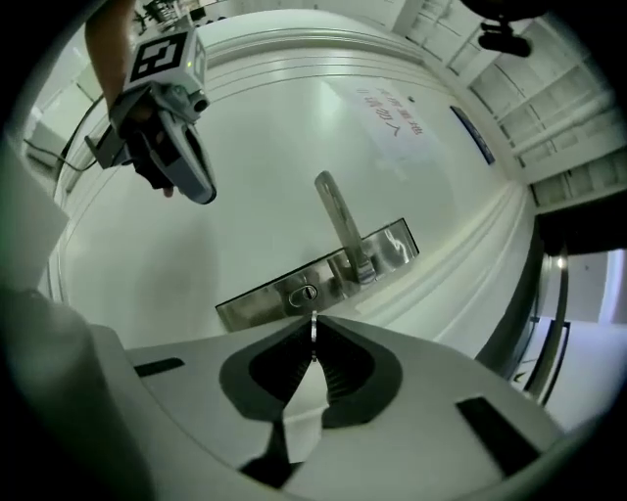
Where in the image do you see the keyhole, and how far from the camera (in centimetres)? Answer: x=307, y=292, 19.9 cm
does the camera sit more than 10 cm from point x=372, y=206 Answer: Yes.
